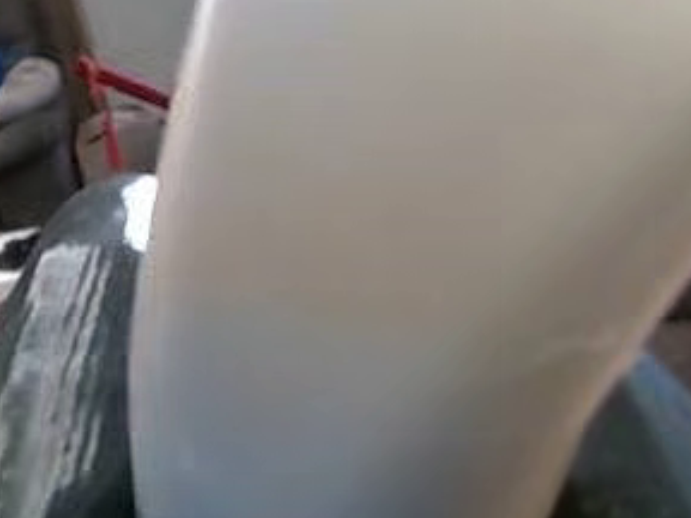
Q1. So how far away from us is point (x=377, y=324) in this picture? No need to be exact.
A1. The camera sees point (x=377, y=324) at a depth of 6cm.

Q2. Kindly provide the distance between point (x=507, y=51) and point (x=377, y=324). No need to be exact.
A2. The straight-line distance between point (x=507, y=51) and point (x=377, y=324) is 2cm.

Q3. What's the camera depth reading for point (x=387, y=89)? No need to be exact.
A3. The range from the camera to point (x=387, y=89) is 6cm.

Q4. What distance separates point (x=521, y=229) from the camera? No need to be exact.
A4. The picture puts point (x=521, y=229) at a depth of 6cm.

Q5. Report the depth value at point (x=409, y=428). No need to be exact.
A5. From the viewpoint of this photo, point (x=409, y=428) is 6cm away.

